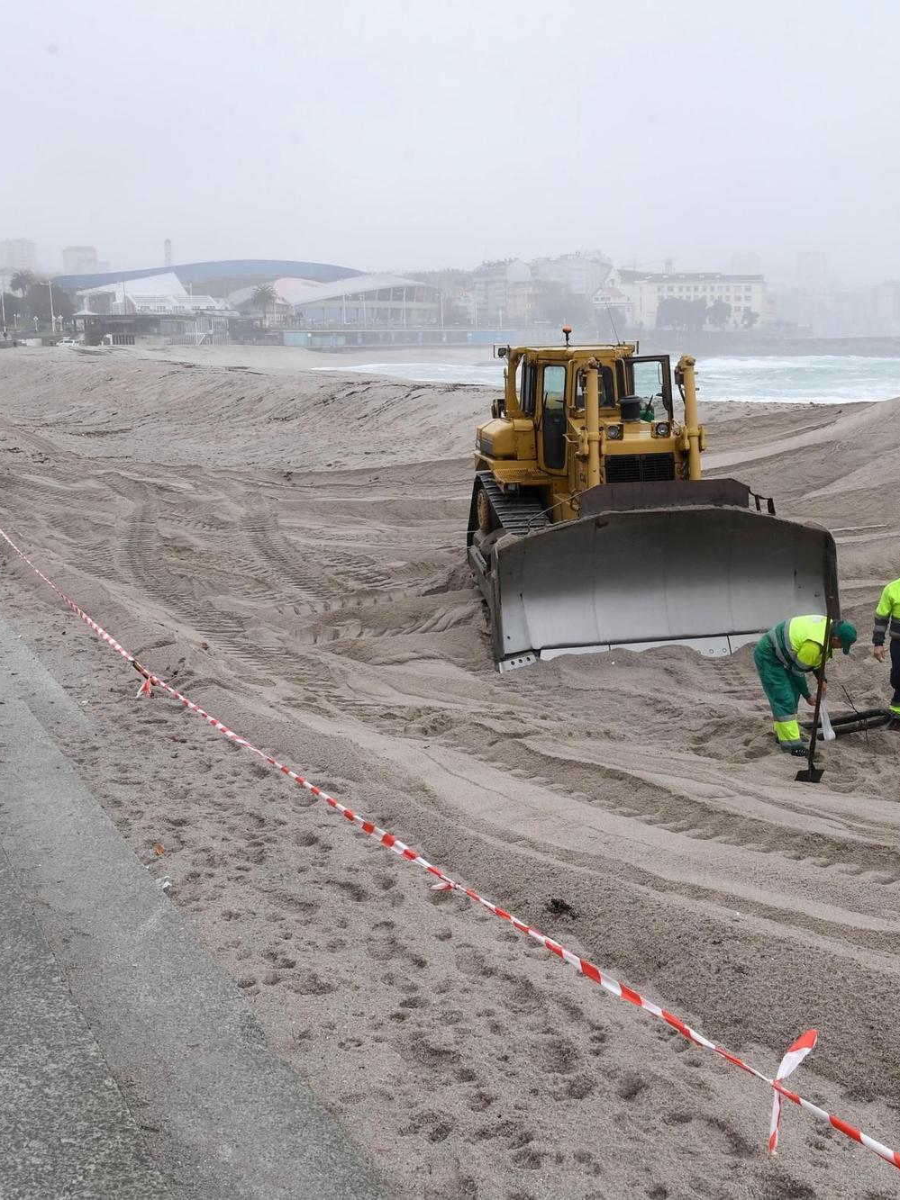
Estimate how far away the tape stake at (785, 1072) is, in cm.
369.5
